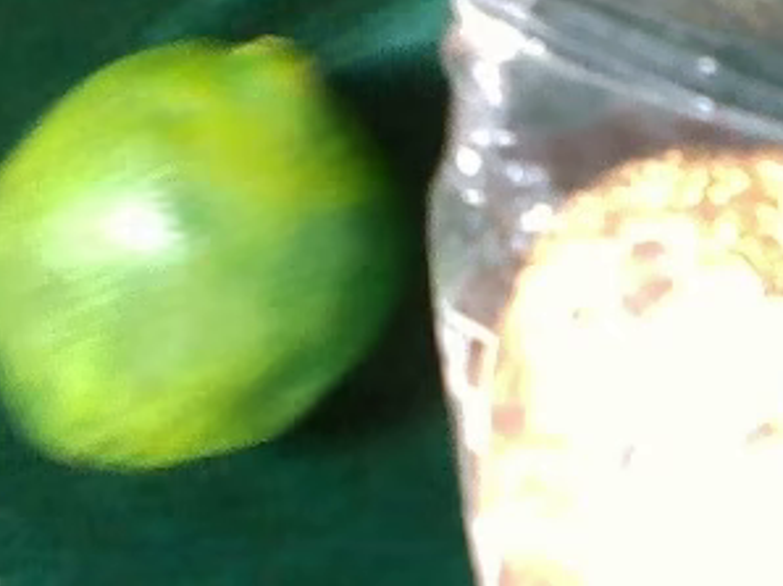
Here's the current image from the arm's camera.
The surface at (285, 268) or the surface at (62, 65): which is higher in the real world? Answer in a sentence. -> The surface at (285, 268) is higher.
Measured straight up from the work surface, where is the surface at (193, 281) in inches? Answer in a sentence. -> Its height is 2.3 inches.
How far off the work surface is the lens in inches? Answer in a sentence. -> It's 11.5 inches up.
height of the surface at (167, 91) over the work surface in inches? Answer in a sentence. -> It's 1.9 inches up.
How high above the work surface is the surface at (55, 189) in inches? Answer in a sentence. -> Its height is 2.2 inches.
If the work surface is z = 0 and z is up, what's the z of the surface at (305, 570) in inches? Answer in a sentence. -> Its height is 0.0 inches.
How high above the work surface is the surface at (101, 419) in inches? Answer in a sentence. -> Its height is 2.1 inches.
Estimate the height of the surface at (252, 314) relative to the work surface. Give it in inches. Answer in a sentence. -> Its height is 2.1 inches.
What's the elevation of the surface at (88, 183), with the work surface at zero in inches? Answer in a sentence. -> It's 2.2 inches up.
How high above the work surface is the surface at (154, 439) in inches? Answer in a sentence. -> Its height is 1.9 inches.
